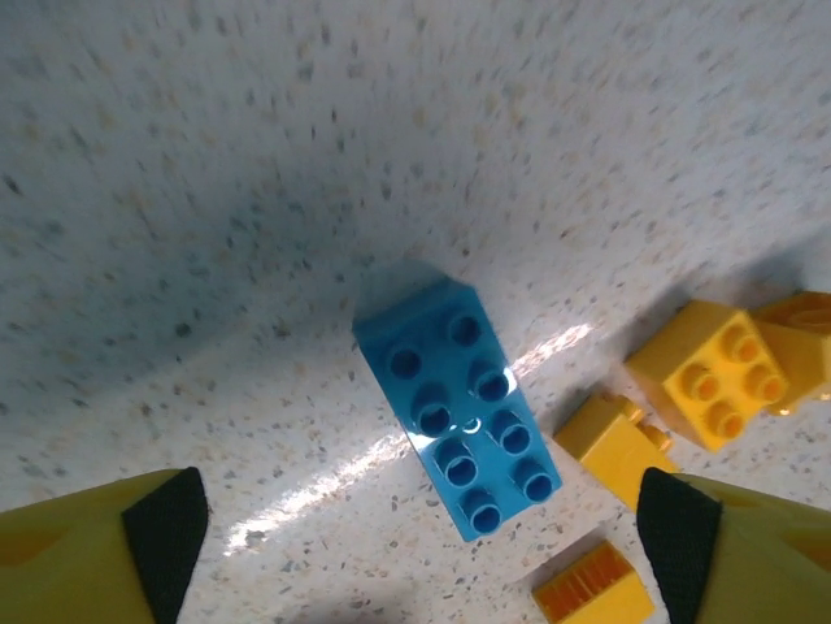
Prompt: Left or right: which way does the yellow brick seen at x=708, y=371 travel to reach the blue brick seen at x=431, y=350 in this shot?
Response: left

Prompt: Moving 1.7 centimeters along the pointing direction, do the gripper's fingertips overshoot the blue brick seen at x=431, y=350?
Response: No

